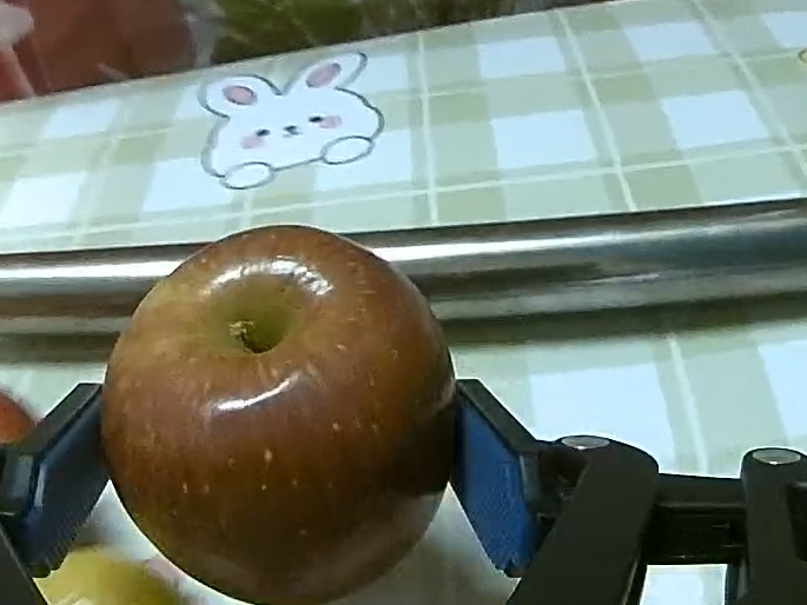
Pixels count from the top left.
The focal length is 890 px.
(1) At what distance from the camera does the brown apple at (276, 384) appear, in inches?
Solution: 4.6
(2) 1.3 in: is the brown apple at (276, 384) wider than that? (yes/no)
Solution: Yes
